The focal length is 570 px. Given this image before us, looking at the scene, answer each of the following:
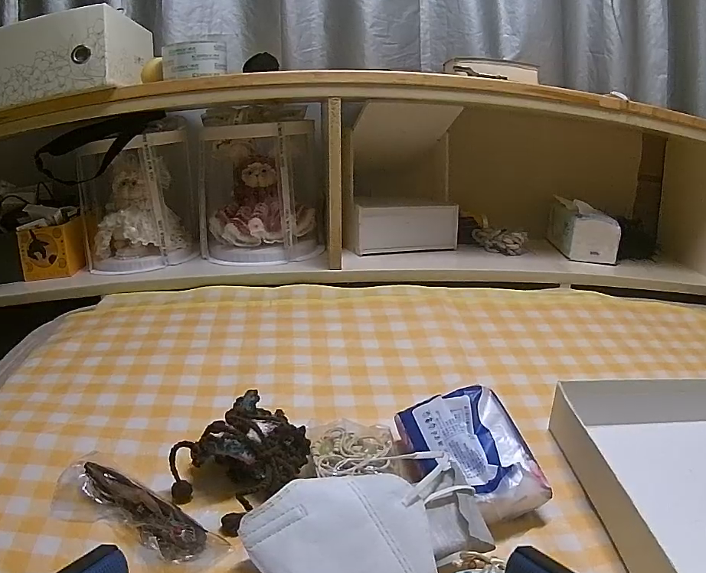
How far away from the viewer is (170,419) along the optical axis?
49.2 cm

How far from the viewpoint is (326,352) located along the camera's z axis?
0.630 meters

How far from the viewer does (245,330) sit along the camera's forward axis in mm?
669

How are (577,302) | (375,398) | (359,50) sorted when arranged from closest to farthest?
(375,398) < (577,302) < (359,50)

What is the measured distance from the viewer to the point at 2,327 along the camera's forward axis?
793 mm

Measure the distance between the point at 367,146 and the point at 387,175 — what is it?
9.3 cm

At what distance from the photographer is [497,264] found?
86.8 cm

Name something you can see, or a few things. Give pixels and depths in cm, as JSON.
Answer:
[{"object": "bed", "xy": [242, 349], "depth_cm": 62.4}]

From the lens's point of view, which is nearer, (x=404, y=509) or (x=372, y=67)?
(x=404, y=509)

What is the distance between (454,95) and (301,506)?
0.601 meters

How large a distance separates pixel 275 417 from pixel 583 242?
676 mm

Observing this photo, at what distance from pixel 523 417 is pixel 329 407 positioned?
19.1 centimetres

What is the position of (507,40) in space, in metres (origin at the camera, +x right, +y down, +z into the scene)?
(0.298, -0.494, 1.017)

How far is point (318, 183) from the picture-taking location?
0.866 m

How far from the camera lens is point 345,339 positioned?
0.664 m

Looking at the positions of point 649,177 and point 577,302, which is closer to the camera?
point 577,302

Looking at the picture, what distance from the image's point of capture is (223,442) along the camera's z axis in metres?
0.408

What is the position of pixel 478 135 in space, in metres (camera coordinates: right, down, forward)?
(0.225, -0.282, 1.000)
